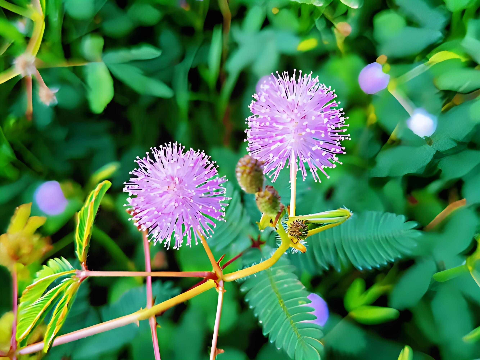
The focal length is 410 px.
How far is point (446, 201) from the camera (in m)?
0.087
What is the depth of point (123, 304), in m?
0.093
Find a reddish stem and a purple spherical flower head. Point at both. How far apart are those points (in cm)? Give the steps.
Reddish stem: at (147, 274), depth ≈ 7.5 cm
Purple spherical flower head: at (294, 125), depth ≈ 7.5 cm
Gap in the image plane ≈ 3.8 cm
Depth gap = 7.5 − 7.5 = 0.0 cm
Distance = √(gap in the image plane² + depth gap²) = √(3.8² + 0.0²) = 3.8 cm
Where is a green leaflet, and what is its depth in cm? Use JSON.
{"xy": [363, 242], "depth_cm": 8.2}
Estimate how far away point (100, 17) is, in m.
0.100
